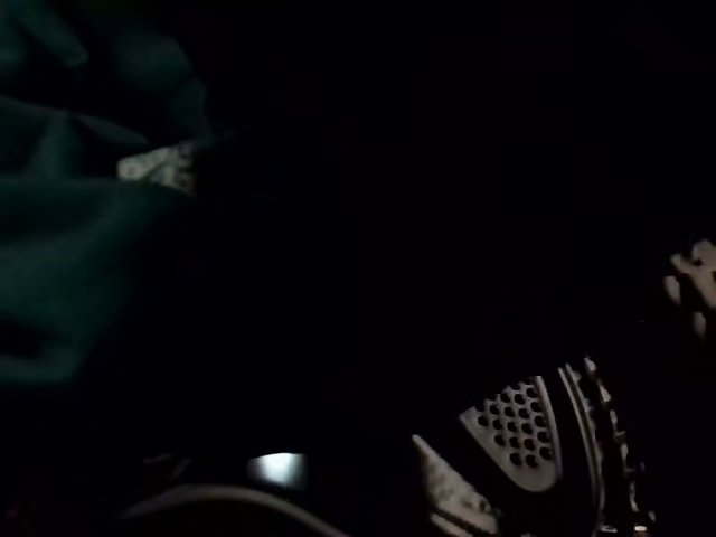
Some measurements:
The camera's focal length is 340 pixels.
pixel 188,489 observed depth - 4.8 inches
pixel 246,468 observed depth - 4.9 inches
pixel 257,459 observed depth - 5.0 inches
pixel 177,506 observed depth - 4.6 inches
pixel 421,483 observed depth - 5.4 inches
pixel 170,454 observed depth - 4.7 inches
